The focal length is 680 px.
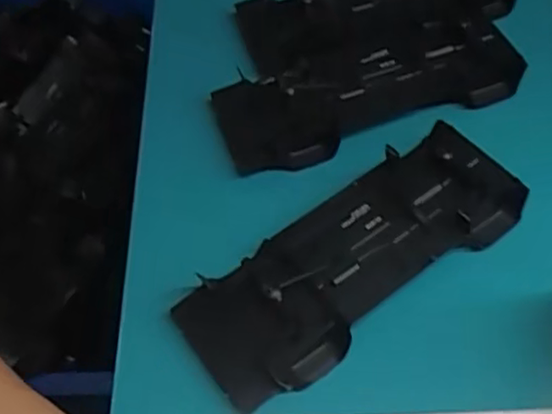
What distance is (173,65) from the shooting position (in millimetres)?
474

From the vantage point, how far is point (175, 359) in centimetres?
35.9

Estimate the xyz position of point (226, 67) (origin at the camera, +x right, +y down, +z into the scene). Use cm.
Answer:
(-3.3, -9.5, 45.8)

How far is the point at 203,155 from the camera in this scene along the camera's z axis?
1.422ft

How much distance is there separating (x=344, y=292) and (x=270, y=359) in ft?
0.166

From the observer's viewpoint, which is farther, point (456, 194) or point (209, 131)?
point (209, 131)

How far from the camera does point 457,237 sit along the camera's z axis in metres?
0.357

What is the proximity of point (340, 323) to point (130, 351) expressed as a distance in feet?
0.373

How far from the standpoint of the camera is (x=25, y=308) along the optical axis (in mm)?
575

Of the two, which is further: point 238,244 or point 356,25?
point 356,25

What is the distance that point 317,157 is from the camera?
0.422 metres

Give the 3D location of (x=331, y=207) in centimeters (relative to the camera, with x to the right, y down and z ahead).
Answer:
(3.2, 0.0, 38.1)

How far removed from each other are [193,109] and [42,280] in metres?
0.232

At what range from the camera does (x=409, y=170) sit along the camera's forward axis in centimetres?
38.3

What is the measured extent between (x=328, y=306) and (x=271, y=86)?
0.161m

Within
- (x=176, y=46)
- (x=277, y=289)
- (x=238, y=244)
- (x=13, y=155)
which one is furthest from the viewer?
(x=13, y=155)

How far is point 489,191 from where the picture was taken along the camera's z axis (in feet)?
1.229

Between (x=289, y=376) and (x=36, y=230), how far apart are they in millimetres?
376

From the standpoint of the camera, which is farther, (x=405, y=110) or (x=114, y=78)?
(x=114, y=78)

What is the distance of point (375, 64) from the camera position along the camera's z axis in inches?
17.24

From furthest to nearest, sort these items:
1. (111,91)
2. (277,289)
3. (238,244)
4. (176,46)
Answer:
(111,91)
(176,46)
(238,244)
(277,289)

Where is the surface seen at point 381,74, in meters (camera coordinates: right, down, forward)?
(0.069, -0.086, 0.433)

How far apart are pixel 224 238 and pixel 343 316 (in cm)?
8.4
